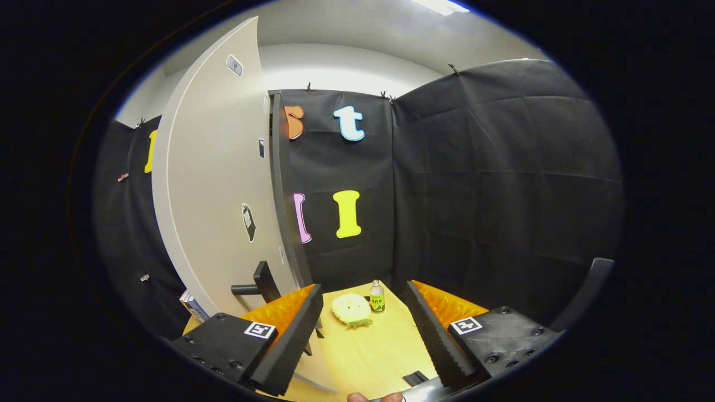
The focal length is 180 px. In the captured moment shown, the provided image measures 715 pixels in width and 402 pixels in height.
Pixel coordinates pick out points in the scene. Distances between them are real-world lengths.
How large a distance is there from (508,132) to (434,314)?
33.75 inches

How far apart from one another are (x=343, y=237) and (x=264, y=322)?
1019 mm

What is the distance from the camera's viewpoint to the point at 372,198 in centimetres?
113.0

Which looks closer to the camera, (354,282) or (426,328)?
(426,328)

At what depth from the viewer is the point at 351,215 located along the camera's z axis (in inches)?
42.94

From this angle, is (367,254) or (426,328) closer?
(426,328)

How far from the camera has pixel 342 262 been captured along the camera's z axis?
109.0cm

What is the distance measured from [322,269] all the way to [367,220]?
0.455m

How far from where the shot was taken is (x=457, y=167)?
2.633 ft

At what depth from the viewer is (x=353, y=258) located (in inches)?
44.25

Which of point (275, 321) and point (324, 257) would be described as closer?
point (275, 321)

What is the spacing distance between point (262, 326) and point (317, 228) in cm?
96.1

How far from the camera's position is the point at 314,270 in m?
1.022

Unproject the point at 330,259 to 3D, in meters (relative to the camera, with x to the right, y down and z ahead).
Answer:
(-0.190, 0.358, 1.058)

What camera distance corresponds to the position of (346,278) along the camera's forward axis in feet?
3.673

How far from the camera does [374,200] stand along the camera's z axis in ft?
3.738

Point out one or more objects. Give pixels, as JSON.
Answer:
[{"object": "pale yellow plush shoe", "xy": [351, 310]}, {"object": "small bottle", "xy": [377, 296]}, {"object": "pale grey cabinet door", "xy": [218, 183]}, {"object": "dark curved bar", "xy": [586, 290]}, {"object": "wooden table", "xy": [369, 352]}]

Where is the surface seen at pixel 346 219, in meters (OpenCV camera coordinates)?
(-0.096, 0.078, 1.079)
